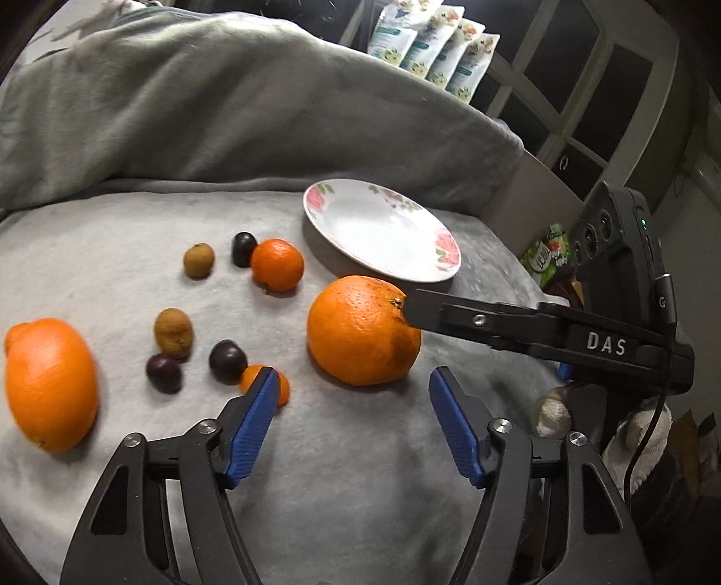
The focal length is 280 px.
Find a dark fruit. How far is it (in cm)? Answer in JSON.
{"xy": [226, 360], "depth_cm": 14.0}
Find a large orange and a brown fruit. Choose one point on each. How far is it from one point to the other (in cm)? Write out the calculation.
Large orange: at (361, 340), depth ≈ 14.6 cm
Brown fruit: at (174, 327), depth ≈ 13.4 cm
Offset in the image plane ≈ 10.7 cm
Depth offset = 14.6 - 13.4 = 1.2 cm
Straight-line distance = sqrt(offset in the image plane^2 + depth offset^2) = sqrt(10.7^2 + 1.2^2) = 10.8 cm
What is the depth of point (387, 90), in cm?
26.4
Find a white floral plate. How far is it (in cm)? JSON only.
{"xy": [376, 226], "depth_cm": 31.3}
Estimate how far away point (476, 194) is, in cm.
45.3
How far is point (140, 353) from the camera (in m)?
0.13
